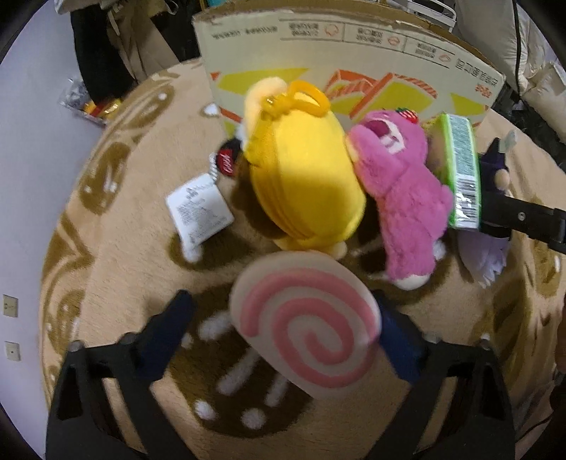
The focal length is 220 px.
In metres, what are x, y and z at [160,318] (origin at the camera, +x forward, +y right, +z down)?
(0.079, -0.052, 0.038)

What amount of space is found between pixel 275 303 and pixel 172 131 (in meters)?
0.21

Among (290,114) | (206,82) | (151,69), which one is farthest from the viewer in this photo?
(151,69)

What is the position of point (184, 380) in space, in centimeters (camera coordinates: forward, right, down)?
(11.3, -6.5, 10.3)

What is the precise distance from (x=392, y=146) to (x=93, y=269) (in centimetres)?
25.6

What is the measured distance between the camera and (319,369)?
77 mm

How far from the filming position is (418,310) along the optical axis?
123mm

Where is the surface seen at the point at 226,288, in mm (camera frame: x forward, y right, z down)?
(133, -34, 37)

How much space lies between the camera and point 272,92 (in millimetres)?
94

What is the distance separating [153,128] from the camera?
0.666 ft

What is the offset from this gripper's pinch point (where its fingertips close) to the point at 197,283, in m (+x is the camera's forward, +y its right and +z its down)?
(0.005, -0.055, 0.001)

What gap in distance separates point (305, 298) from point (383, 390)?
0.11 meters

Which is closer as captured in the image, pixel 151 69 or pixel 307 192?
pixel 307 192

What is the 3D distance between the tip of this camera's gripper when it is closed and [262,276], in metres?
0.05

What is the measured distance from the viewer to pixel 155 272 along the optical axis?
0.14m

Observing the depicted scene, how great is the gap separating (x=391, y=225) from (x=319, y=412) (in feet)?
0.42

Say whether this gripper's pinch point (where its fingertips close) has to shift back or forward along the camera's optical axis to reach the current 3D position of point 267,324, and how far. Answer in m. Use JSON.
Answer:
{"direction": "back", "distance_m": 0.052}

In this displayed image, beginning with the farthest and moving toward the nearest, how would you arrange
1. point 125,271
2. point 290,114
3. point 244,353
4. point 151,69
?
point 151,69
point 125,271
point 244,353
point 290,114

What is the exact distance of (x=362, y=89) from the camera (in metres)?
0.12

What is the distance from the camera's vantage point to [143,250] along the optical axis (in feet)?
0.48

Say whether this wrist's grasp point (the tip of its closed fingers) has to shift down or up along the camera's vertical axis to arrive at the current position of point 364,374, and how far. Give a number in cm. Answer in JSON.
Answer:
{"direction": "down", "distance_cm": 3.2}

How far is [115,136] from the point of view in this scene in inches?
9.21

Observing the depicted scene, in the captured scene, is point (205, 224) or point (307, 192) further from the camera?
point (205, 224)

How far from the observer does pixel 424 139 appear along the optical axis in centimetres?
10.9

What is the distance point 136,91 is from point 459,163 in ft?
1.56

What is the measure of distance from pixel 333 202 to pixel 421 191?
4.8 cm

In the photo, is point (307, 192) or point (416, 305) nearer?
point (307, 192)
